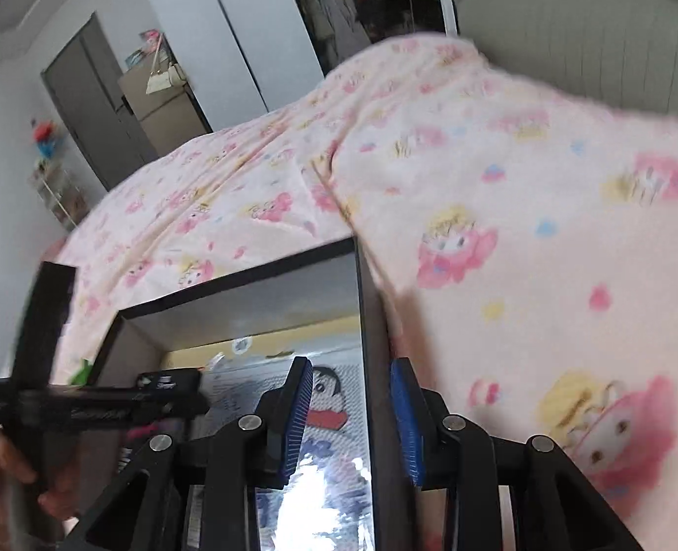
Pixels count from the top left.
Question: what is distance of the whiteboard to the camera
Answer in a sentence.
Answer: No whiteboard in view, so I can't say.

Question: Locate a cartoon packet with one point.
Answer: [325, 408]

